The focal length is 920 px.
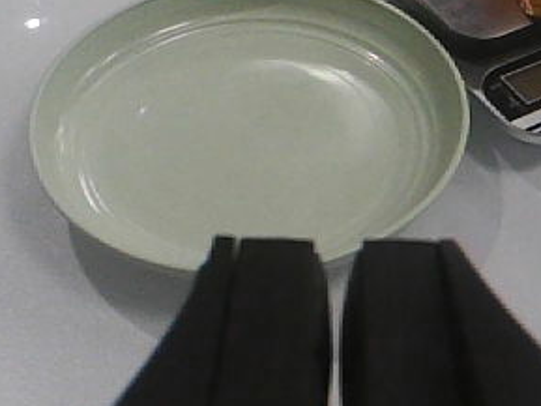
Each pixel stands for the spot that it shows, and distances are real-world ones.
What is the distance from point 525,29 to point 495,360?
379mm

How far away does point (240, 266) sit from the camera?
4.20 inches

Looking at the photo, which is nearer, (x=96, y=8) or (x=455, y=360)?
(x=455, y=360)

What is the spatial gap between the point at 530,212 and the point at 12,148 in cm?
24.5

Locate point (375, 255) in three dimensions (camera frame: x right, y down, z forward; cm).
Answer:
(1.3, 0.6, 11.1)

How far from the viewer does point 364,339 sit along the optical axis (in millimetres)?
97

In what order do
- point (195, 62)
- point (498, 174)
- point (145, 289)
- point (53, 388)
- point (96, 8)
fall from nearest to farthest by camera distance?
point (53, 388) < point (145, 289) < point (498, 174) < point (195, 62) < point (96, 8)

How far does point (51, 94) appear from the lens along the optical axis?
0.433m

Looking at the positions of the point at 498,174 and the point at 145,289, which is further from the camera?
the point at 498,174

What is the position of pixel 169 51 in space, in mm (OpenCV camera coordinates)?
(-53, -79, 476)

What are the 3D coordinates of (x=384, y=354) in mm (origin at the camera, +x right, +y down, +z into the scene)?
(12, 15, 95)

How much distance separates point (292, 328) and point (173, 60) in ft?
1.278

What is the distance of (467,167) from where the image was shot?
0.428 meters

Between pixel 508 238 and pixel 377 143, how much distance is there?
7.5cm

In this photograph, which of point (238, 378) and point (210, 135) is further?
point (210, 135)

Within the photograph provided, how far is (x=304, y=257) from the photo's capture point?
10.8 centimetres

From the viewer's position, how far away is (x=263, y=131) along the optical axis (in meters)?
0.437

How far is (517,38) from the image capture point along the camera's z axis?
17.22 inches

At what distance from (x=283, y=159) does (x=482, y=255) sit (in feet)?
0.326

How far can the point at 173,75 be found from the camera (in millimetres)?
465

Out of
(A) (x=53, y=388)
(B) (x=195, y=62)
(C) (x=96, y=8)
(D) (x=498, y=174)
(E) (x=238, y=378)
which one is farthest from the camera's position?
(C) (x=96, y=8)

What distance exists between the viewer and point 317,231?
39.3cm
